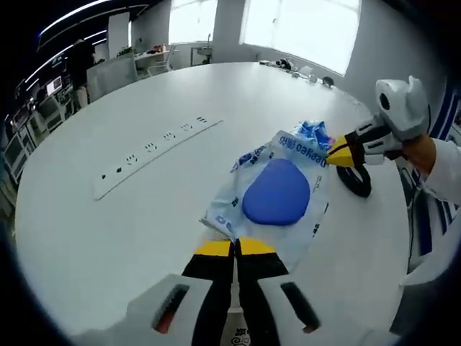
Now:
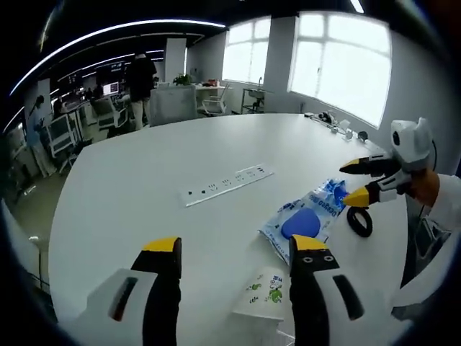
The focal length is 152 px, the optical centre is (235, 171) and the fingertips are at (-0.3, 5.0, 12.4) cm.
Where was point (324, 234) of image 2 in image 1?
[317, 200]
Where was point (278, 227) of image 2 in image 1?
[237, 203]
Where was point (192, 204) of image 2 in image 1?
[105, 193]
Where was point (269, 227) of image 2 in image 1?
[221, 207]
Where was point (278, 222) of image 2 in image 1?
[236, 193]
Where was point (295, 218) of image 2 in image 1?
[265, 179]
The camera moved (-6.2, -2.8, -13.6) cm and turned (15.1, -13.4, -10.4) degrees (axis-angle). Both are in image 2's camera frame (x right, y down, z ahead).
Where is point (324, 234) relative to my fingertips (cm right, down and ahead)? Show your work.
Match in image 1: (317, 200)
Lens distortion: too large to triangulate
Depth ≈ 27.6 cm
Right of the camera ≈ 19.9 cm
Down from the camera ≈ 14.1 cm
Offset = (right, down, depth) − fingertips = (19.9, 14.1, 27.6) − (-0.3, 5.0, 12.4) = (20.2, 9.1, 15.2) cm
If I closed now, would that point be between the fingertips? no
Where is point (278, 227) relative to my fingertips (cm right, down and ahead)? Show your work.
Match in image 1: (237, 203)
Lens distortion: too large to triangulate
Depth ≈ 29.4 cm
Right of the camera ≈ 9.0 cm
Down from the camera ≈ 11.7 cm
Offset = (right, down, depth) − fingertips = (9.0, 11.7, 29.4) − (-0.3, 5.0, 12.4) = (9.3, 6.7, 17.0) cm
If I closed now, would that point be between the fingertips? no
